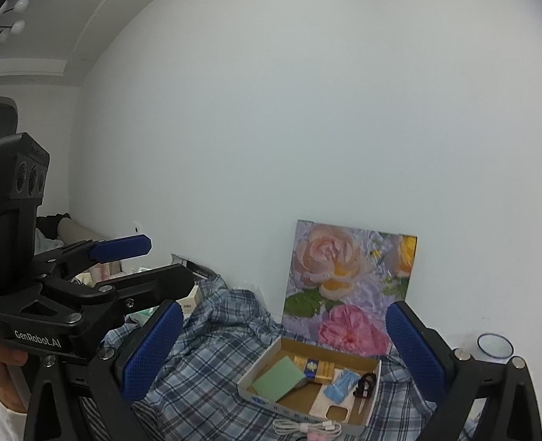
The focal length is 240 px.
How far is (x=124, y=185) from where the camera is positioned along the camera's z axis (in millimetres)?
1098

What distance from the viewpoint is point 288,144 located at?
60.8 centimetres

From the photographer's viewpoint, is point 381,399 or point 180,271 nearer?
point 180,271

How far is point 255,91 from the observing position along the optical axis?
2.114 feet

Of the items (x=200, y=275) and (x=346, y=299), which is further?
(x=200, y=275)

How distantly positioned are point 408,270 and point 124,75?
169.6 cm

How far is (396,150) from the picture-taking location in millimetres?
468

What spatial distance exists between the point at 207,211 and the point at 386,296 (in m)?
0.589

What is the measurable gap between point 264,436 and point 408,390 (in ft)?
0.949

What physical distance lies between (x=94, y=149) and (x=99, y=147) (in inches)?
5.70

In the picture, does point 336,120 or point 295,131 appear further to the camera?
point 295,131

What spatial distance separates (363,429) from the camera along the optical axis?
243 mm

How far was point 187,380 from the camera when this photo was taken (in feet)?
1.264

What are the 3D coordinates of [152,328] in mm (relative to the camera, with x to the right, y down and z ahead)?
(-48, 42, 80)

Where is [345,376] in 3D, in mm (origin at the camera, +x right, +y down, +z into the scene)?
(134, 284, 355)

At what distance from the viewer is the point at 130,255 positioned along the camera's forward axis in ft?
0.611

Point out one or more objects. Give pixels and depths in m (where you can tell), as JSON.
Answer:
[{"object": "cardboard box", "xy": [259, 401], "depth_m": 0.329}, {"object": "coiled white cable", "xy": [307, 427]}]

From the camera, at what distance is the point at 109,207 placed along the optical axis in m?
1.240
